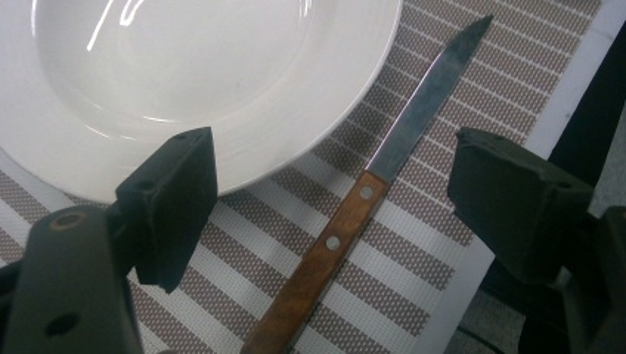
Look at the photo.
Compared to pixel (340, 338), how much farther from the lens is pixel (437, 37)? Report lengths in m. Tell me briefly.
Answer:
0.03 m behind.
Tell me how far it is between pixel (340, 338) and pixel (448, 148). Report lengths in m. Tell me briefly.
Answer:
Estimated: 0.10 m.
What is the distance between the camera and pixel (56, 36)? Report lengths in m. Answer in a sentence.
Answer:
It's about 0.17 m away.
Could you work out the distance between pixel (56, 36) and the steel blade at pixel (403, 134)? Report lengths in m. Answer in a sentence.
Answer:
I'd say 0.19 m.
